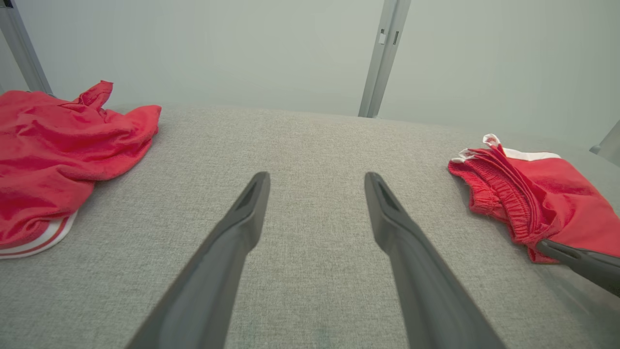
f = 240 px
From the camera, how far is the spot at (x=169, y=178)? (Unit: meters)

Approximately 0.241 m

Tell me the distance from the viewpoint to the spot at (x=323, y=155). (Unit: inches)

Approximately 11.9 in

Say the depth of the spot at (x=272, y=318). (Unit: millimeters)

Approximately 155 mm

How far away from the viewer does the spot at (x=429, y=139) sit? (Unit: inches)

Approximately 14.6 in

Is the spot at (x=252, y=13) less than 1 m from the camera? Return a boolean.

True

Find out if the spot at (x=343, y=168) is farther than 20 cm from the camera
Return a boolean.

True

